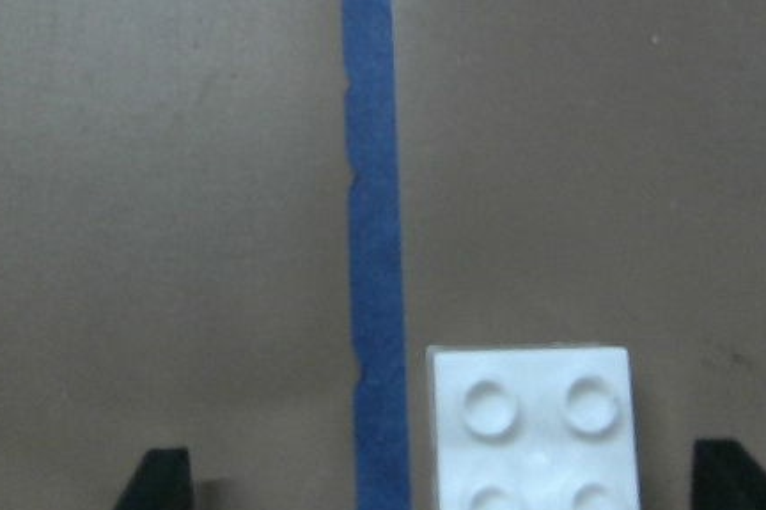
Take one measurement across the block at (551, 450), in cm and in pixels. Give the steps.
Real size ≈ 3.2 cm
Endpoints: (437, 457), (634, 445)
Size in pixels = √((634 - 437)² + (457 - 445)²) = 197 px
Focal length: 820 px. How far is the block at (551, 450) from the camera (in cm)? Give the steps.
Depth = focal length × real size / size in pixels = 820 × 3.2 / 197 = 13.3 cm
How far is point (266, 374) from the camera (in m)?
0.154
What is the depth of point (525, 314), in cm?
15.5
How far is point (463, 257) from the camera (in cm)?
15.7
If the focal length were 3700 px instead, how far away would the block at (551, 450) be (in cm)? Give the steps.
Depth = focal length × real size / size in pixels = 3700 × 3.2 / 197 = 60.1 cm
